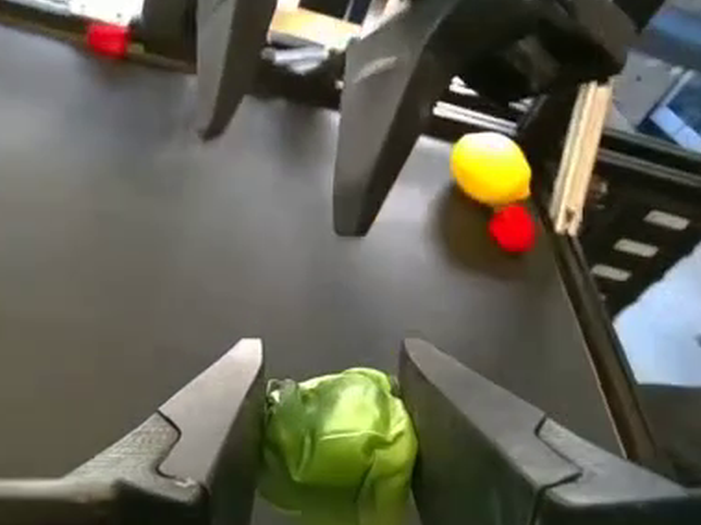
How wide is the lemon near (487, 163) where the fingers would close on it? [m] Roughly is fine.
Around 0.06 m across.
